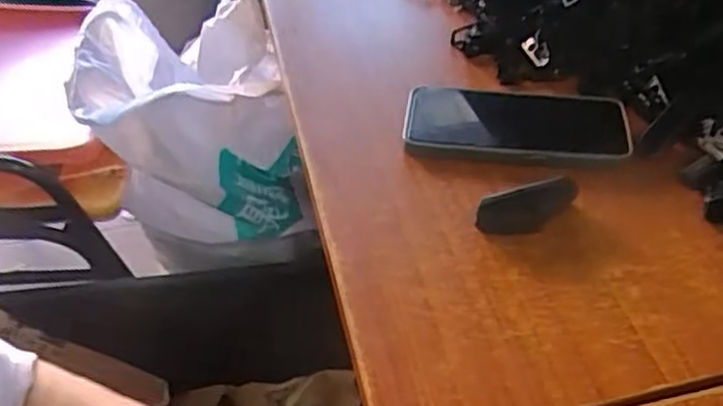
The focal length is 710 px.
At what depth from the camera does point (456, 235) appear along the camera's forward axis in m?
0.459

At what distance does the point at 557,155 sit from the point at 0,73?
80.5 centimetres

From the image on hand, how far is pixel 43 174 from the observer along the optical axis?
0.853 meters

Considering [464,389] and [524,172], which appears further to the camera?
[524,172]

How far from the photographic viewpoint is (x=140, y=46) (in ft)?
2.543

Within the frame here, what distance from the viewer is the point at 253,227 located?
0.831 m

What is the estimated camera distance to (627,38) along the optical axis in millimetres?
604

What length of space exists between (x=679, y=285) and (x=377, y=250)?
7.51 inches

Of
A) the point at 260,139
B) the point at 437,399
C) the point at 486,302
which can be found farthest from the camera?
the point at 260,139

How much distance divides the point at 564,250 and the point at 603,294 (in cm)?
4.2

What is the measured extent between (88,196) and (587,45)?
655 mm

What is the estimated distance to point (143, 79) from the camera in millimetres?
828

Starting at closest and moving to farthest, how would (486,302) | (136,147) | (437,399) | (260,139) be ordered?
(437,399), (486,302), (136,147), (260,139)

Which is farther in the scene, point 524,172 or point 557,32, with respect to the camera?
point 557,32

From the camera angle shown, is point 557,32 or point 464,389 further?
point 557,32

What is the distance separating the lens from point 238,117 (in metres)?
0.749

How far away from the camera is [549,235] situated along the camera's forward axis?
1.502ft

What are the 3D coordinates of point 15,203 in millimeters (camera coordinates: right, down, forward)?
(-407, 3, 910)

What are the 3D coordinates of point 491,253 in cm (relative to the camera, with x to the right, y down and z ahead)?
(8.3, 3.2, 44.7)

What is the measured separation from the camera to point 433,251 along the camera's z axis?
0.451 metres

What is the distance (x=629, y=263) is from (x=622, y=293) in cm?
2.7

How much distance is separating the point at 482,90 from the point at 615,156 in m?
0.128

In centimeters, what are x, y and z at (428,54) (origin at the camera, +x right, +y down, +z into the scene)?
(6.3, -13.5, 65.7)
